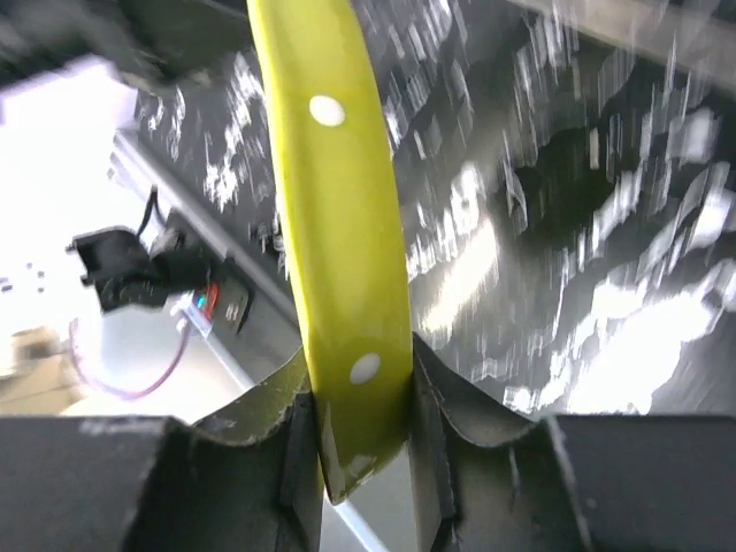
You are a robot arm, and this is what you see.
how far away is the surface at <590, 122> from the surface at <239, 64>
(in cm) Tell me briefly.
I'd say 40.3 cm.
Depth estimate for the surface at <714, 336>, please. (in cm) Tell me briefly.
About 27.7 cm.
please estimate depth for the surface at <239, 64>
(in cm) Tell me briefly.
The surface at <239, 64> sits about 52.6 cm away.
